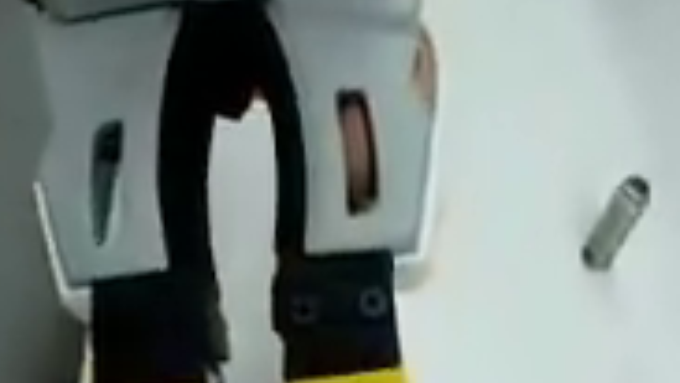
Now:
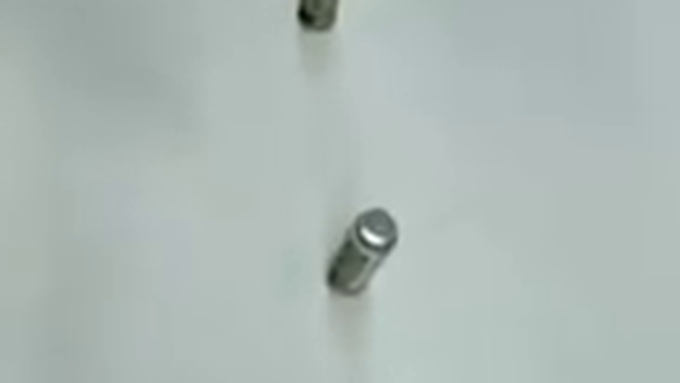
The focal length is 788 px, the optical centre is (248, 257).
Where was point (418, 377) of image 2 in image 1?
out of view
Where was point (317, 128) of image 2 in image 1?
[606, 361]
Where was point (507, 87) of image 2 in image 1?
out of view
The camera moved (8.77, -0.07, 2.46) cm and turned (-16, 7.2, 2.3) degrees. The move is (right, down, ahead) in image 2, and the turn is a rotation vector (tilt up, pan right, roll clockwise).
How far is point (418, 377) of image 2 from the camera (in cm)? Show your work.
In image 1: out of view, so can't triangulate
Depth ~ 28.3 cm
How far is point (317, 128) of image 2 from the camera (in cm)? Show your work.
In image 1: (606, 361)
Lens distortion: too large to triangulate
Depth ~ 30.9 cm
